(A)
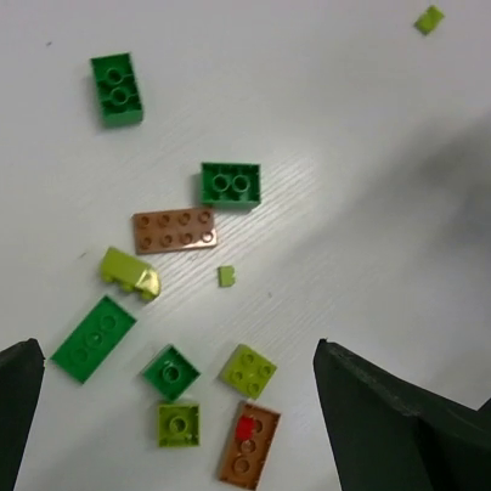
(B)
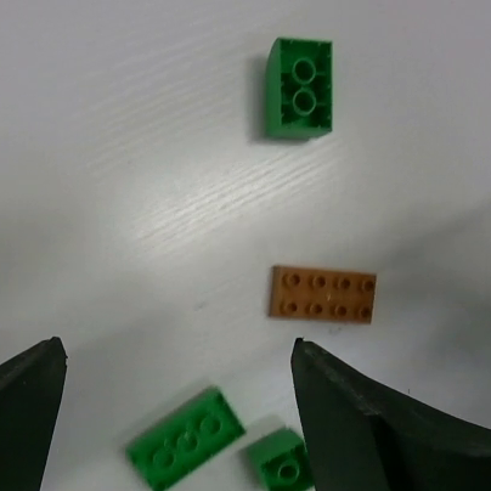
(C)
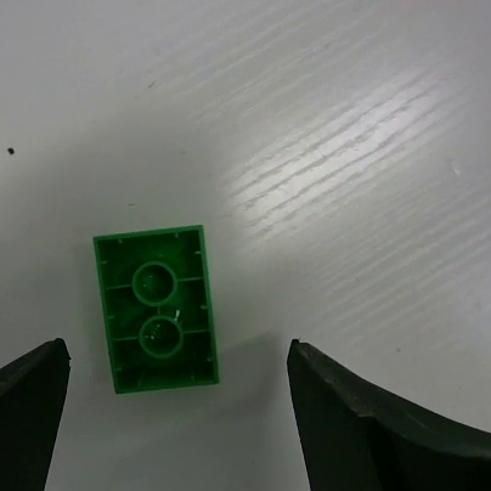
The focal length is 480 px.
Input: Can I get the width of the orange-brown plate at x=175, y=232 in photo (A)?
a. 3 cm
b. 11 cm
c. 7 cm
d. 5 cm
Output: a
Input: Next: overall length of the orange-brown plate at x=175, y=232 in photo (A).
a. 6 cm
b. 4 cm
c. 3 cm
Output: a
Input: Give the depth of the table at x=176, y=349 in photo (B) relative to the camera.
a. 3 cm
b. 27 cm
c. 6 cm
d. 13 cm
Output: b
